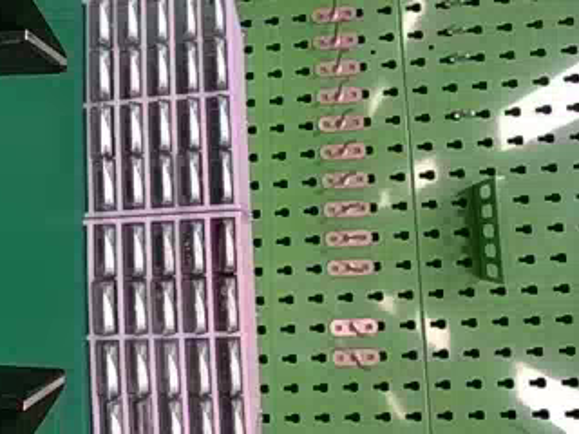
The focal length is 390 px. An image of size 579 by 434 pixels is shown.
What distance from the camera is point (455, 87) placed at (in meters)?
0.697

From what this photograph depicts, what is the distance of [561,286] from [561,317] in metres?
0.050

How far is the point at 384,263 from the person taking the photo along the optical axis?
0.671m

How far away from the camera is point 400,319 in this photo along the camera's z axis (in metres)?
0.664

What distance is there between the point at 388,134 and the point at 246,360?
43.7 centimetres

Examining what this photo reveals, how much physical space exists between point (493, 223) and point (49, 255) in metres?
0.621

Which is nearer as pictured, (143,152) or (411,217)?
(143,152)

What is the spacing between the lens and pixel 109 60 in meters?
0.541

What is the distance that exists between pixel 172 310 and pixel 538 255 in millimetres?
587

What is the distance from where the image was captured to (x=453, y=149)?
684 millimetres

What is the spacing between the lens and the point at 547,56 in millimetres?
694

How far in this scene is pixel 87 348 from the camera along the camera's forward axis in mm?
517

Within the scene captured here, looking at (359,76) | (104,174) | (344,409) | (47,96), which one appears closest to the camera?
(47,96)

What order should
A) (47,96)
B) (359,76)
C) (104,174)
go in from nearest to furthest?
(47,96) < (104,174) < (359,76)

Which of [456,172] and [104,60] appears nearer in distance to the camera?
[104,60]

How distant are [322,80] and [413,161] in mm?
211

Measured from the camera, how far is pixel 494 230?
1.997 ft

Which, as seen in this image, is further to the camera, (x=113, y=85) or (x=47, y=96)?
(x=113, y=85)

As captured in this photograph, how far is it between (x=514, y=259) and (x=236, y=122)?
1.651 ft

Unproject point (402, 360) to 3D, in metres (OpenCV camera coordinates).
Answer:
(0.185, 0.238, 0.658)

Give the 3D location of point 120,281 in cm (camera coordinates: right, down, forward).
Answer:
(-23.2, 8.8, 51.6)

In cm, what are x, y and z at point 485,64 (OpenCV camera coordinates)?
(33.4, -26.2, 69.5)

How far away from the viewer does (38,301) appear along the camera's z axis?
0.421m
